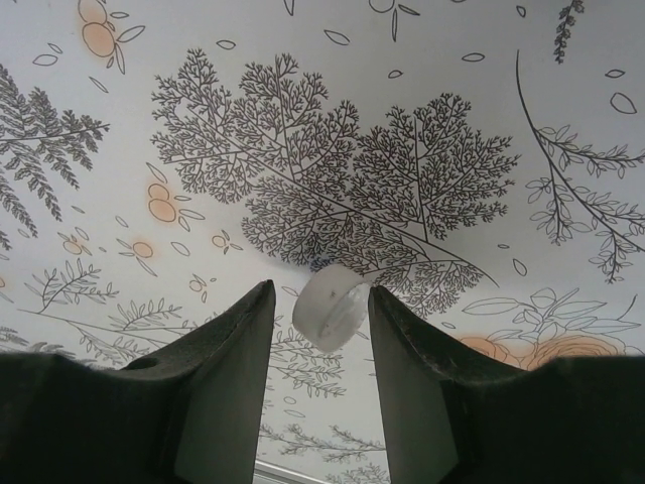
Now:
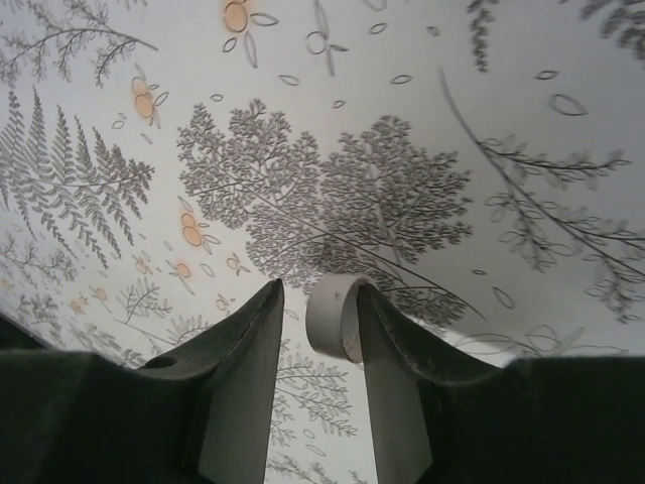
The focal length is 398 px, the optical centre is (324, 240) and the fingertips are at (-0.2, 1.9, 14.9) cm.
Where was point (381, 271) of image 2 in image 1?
[405, 247]
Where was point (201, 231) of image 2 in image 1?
[177, 205]
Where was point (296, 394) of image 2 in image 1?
[282, 367]
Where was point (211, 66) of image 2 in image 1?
[225, 3]
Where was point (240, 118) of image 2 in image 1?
[258, 75]
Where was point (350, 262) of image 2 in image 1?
[373, 238]
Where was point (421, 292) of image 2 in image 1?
[443, 265]
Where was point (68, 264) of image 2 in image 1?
out of view
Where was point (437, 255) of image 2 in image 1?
[467, 232]
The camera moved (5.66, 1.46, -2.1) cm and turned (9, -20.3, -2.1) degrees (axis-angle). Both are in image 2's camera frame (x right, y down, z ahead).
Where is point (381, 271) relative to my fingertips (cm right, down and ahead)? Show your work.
Match in image 1: (405, 247)
Lens distortion: small
Corrected for the turn = (405, 247) rotated by (-9, 20.3, 2.1) degrees = (573, 323)
Disparity in x = 573 − 381 = 192 px
Pixels from centre = 573 − 324 = 249 px
Depth = (focal length × move right − pixels from centre × move ahead) / disparity = (398 × 5.66 − 249 × (-2.1)) / 192 = (2252.68 − (-522.9)) / 192 = 2775.58 / 192 = 14.5 cm
Right of the camera = (x − centre x) × depth / focal length = (381 − 324) × 14.5 / 398 = 2.1 cm
Down from the camera = (y − centre y) × depth / focal length = (271 − 240) × 14.5 / 398 = 1.1 cm
Offset = (right, down, depth) − fingertips = (2.1, 1.1, 14.5) − (-0.2, 1.9, 14.9) = (2.3, -0.8, -0.4) cm
Between the fingers? maybe
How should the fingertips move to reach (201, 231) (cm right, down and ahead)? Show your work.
Match in image 1: (177, 205)
Lens distortion: small
Corrected for the turn = (177, 205) rotated by (-9, 20.3, 2.1) degrees = (325, 266)
Disparity in x = 325 − 201 = 124 px
Pixels from centre = 325 − 324 = 1 px
Depth = (focal length × move right − pixels from centre × move ahead) / disparity = (398 × 5.66 − 1 × (-2.1)) / 124 = (2252.68 − (-2.1)) / 124 = 2254.78 / 124 = 18.2 cm
Right of the camera = (x − centre x) × depth / focal length = (201 − 324) × 18.2 / 398 = -5.6 cm
Down from the camera = (y − centre y) × depth / focal length = (231 − 240) × 18.2 / 398 = -0.4 cm
Offset = (right, down, depth) − fingertips = (-5.6, -0.4, 18.2) − (-0.2, 1.9, 14.9) = (-5.4, -2.3, 3.3) cm
Between the fingers? no
